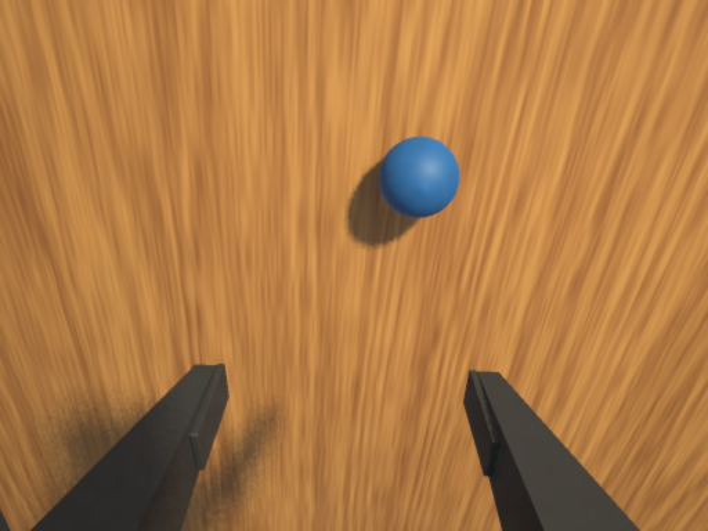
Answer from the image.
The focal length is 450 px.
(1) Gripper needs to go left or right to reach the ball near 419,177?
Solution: Horizontally, the ball near 419,177 is offset from the gripper to the right.
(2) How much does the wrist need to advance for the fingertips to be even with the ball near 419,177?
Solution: The forward distance from the fingertips along the approach axis to the ball near 419,177 is 11.5 centimeters.
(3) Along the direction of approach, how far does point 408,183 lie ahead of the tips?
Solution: Depth-wise, along the approach, point 408,183 lies in front of the fingers by 11.6 centimeters.
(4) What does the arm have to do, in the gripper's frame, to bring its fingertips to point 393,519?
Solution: The hand-frame displacement from the fingertips to point 393,519 is 4.0 centimeters to the right, 32.4 centimeters down and 16.0 centimeters forward.
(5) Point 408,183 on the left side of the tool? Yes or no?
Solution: No.
